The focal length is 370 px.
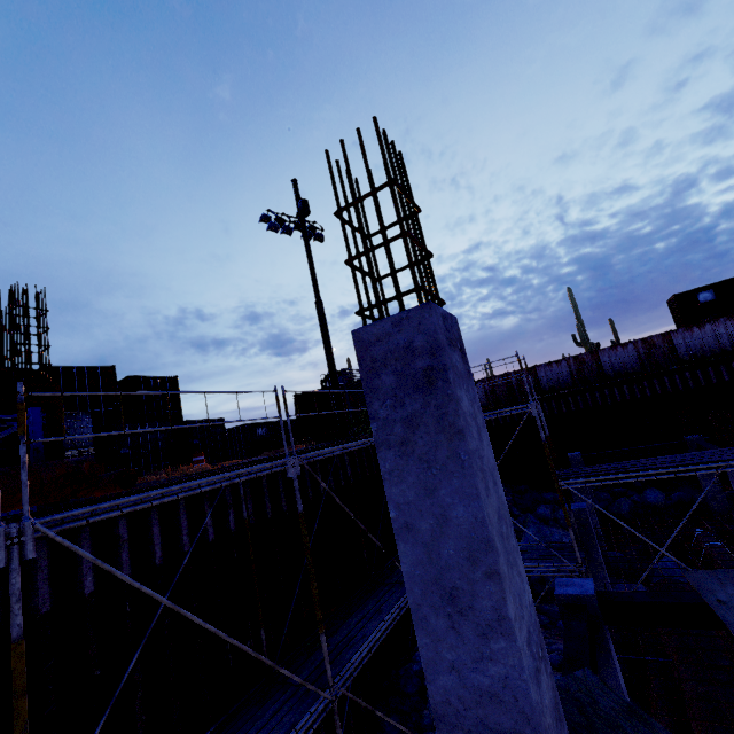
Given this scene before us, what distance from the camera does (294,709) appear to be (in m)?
6.04

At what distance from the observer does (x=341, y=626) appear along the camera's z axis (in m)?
8.34

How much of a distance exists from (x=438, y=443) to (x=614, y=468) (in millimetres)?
9030

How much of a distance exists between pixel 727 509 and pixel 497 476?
20991 mm

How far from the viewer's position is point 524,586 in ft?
7.82

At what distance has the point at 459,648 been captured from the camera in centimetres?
211

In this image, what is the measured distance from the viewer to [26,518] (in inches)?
142

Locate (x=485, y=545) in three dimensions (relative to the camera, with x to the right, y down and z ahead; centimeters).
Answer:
(67, 101, 207)

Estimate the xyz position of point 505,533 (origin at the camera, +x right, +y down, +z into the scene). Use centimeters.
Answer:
(88, 106, 233)

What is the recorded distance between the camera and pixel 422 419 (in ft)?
7.52

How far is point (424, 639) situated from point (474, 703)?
38 centimetres

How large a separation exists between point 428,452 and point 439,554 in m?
0.60

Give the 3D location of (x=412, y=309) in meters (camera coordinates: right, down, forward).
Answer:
(0.29, -0.37, 2.36)

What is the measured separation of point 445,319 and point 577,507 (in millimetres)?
10588

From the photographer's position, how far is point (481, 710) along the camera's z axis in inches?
80.2

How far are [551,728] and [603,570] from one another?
10.3 m

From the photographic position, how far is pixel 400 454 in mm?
2352

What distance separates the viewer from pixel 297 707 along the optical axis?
6.08 metres

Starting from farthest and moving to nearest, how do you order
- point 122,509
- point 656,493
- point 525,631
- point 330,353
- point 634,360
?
point 634,360, point 656,493, point 330,353, point 122,509, point 525,631

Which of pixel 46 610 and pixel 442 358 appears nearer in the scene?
pixel 442 358

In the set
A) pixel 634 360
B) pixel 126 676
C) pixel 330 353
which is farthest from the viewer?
pixel 634 360

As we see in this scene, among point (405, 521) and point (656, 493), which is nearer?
point (405, 521)
